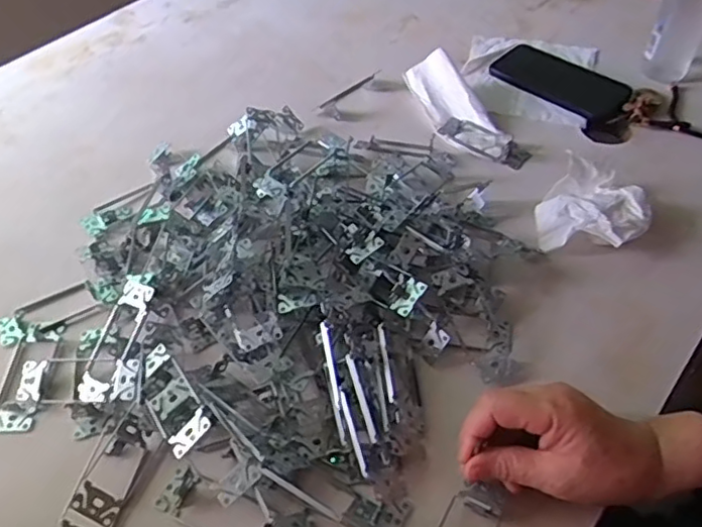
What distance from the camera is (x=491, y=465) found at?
415 mm

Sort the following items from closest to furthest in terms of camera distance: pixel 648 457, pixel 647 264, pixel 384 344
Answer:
pixel 648 457 < pixel 384 344 < pixel 647 264

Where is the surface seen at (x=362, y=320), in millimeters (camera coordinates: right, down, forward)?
(10, 51, 547)

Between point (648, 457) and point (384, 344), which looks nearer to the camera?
point (648, 457)

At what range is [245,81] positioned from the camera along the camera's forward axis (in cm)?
81.1

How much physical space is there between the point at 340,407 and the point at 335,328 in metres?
0.063

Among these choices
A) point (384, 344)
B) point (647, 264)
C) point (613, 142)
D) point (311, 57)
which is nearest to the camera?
point (384, 344)

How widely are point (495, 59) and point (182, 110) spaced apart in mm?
395

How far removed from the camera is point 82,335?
0.544m

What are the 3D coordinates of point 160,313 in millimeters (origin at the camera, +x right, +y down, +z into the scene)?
(-167, 44, 537)

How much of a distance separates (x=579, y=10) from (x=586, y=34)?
7.4 centimetres

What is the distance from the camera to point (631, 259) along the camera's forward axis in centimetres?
56.6

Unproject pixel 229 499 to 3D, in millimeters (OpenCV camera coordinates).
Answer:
(-85, 166, 429)

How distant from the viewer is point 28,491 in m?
0.461

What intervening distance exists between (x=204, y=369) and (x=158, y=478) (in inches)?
3.48

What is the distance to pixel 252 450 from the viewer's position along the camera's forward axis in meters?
0.439

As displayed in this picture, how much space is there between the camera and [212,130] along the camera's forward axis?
742 mm

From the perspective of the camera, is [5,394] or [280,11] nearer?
[5,394]

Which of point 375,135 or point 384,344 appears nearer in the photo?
point 384,344

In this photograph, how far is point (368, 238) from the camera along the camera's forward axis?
548 mm

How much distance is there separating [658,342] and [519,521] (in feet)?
0.673

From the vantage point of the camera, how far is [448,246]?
0.538 metres

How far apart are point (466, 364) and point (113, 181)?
0.436 metres
